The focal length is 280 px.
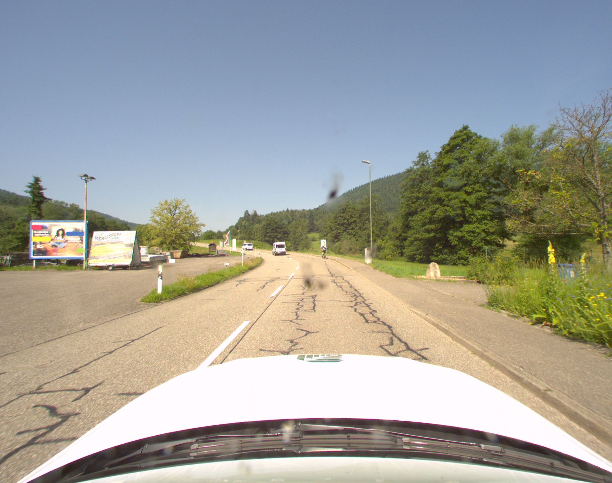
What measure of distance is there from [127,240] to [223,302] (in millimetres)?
16577

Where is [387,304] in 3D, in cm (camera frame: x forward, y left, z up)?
(695, -207, -158)

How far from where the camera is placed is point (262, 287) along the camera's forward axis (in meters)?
11.8

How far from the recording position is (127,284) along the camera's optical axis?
1285 centimetres

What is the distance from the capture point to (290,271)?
62.4ft

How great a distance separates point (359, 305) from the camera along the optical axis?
696 centimetres

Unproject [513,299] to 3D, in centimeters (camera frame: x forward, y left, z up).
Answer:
(581, -447, -124)

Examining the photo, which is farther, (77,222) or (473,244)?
(473,244)

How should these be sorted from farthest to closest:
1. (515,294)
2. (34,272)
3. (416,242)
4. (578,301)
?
(416,242)
(34,272)
(515,294)
(578,301)

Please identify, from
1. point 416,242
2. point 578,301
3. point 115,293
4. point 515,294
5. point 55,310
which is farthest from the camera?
point 416,242

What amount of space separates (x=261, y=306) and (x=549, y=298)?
6230mm

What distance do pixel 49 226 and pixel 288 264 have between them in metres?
18.4

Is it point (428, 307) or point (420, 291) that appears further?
point (420, 291)

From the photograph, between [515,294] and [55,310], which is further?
[55,310]

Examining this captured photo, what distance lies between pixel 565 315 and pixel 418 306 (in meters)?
2.59

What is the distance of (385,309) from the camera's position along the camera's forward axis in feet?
21.2

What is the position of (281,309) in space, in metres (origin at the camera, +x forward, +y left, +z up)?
(7.01, 0.59, -1.69)

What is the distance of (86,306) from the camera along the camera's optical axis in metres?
8.50

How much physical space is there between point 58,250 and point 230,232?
42639 millimetres

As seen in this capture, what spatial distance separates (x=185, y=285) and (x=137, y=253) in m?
12.8

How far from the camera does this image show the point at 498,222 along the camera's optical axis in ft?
126

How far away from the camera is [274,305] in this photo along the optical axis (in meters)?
7.54

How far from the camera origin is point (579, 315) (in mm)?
4139
